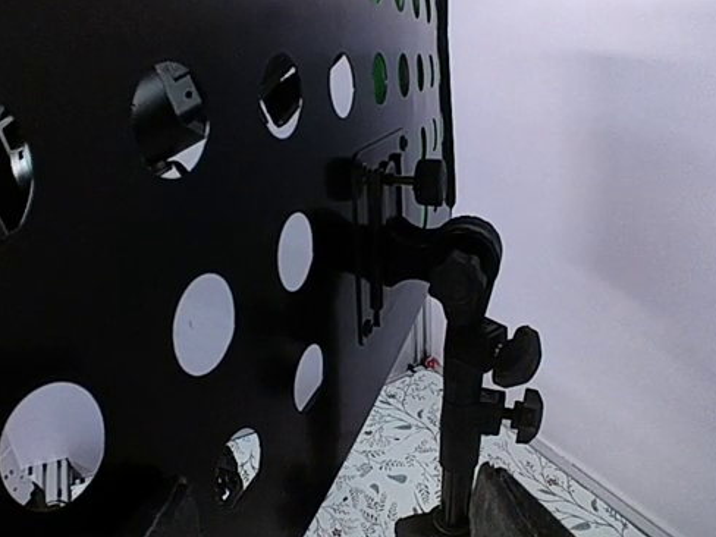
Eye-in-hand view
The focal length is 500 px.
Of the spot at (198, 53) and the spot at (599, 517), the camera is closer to the spot at (198, 53).
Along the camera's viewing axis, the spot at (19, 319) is 6.1cm out.
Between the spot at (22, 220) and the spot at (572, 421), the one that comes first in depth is the spot at (22, 220).
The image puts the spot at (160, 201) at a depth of 8.7cm.
